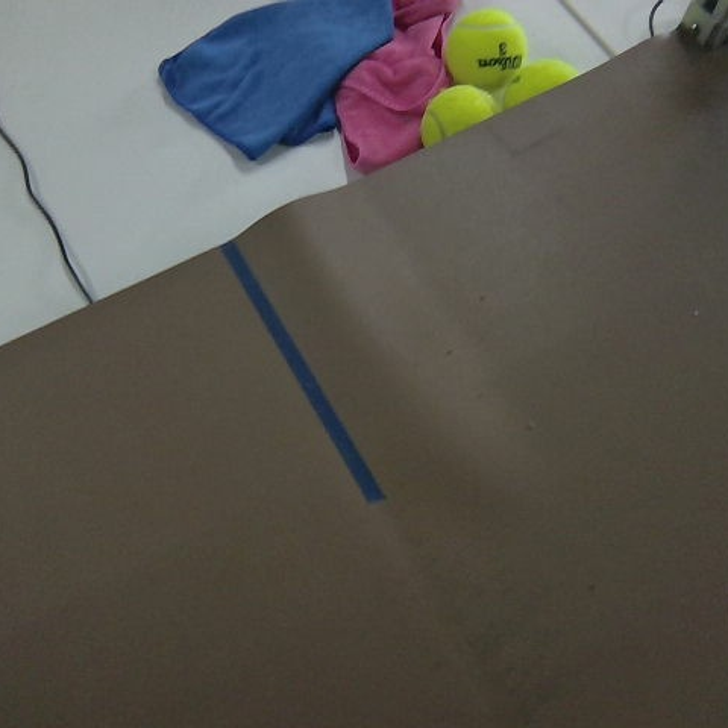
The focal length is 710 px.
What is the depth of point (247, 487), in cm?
39.8
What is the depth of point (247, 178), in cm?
60.3
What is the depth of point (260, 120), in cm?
62.1
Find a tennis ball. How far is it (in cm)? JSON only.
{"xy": [486, 49], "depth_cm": 58.4}
